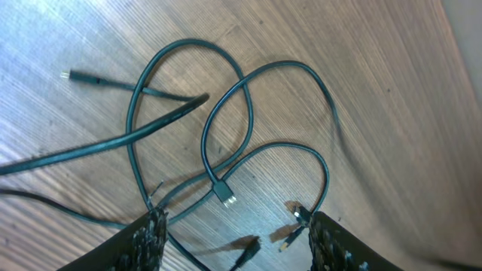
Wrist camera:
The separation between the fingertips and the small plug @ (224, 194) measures 7.4 inches.
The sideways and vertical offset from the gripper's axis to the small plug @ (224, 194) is 0.7 inches left and 4.4 inches down.
